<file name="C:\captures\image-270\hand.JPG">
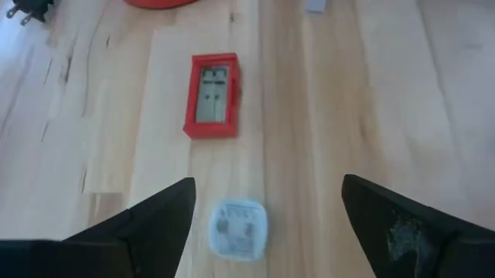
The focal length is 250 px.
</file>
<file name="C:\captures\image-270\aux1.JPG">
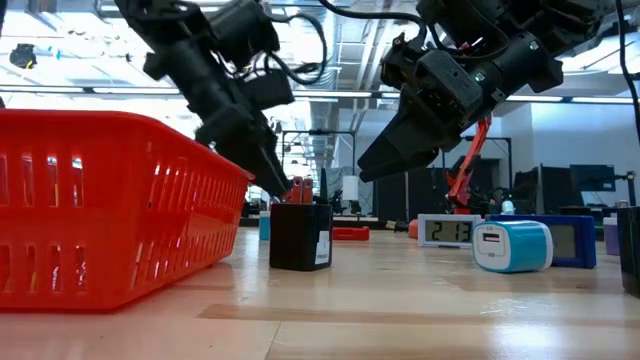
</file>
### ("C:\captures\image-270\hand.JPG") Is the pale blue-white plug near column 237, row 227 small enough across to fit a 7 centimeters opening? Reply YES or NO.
YES

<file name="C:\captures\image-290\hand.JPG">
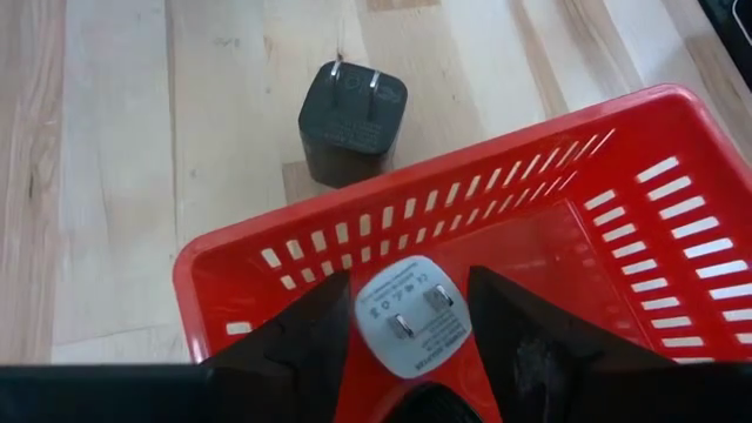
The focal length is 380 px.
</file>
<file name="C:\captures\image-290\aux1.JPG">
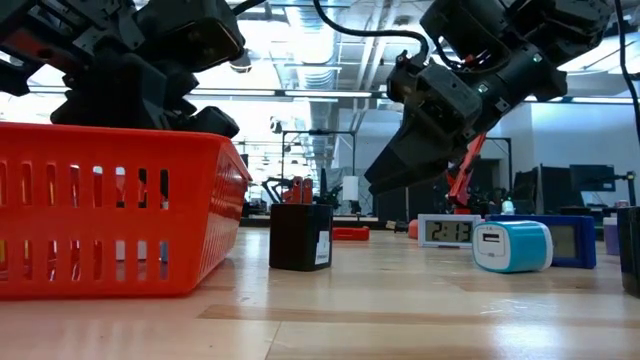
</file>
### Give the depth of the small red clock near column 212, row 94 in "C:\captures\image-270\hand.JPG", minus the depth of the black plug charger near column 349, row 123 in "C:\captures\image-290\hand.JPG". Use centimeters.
5.9 centimeters

